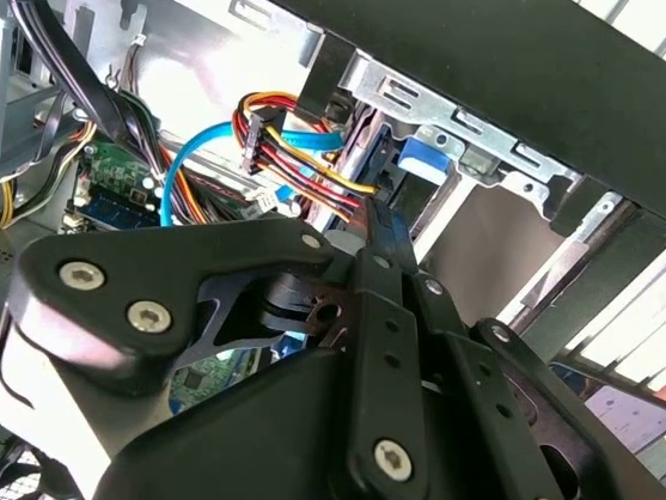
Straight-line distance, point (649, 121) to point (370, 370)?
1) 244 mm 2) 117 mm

2

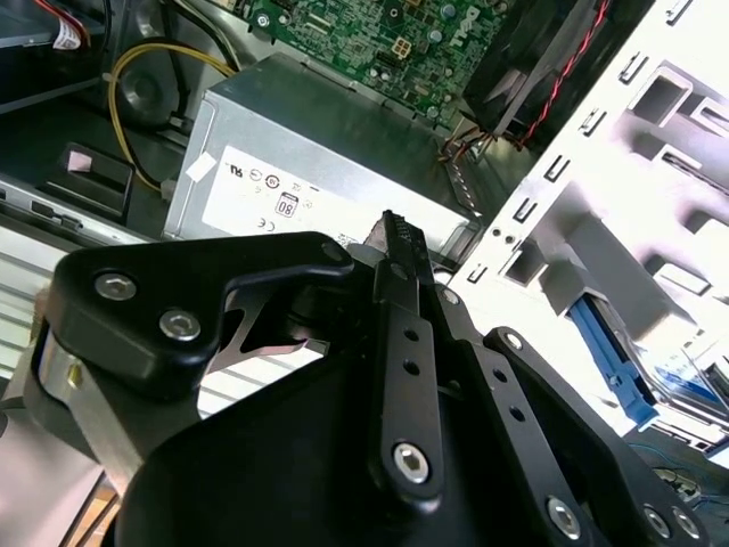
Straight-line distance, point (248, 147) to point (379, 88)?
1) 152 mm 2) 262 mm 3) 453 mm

1

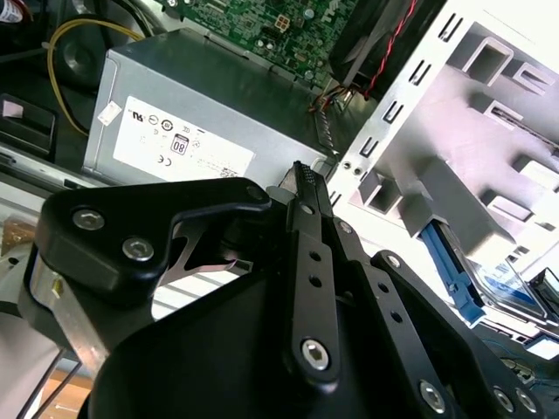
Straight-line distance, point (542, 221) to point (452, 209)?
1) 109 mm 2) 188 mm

2

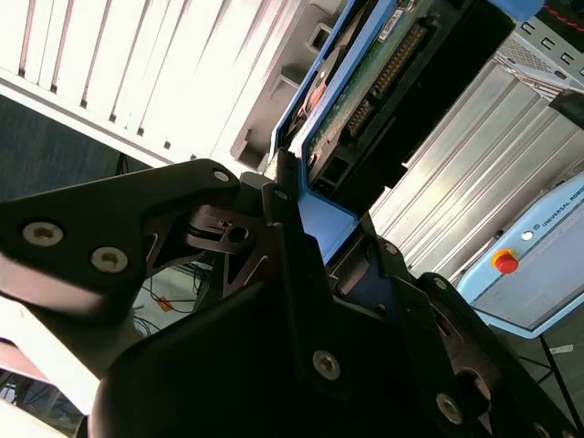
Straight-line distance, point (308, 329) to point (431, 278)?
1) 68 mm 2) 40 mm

1

